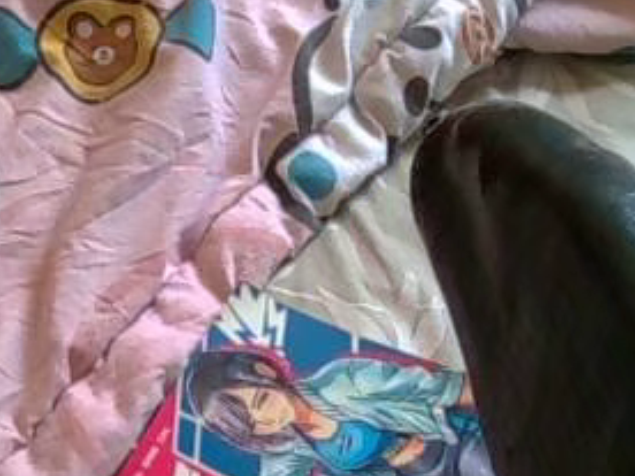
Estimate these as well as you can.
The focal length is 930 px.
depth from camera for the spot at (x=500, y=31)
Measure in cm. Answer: 57.7
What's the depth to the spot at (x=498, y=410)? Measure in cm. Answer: 8.4
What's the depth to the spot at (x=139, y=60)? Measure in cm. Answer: 51.1
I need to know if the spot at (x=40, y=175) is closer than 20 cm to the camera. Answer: nope
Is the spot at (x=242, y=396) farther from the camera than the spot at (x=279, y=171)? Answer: nope
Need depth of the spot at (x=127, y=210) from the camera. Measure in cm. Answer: 47.0
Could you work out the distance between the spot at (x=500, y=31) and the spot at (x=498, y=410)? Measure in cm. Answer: 52.0
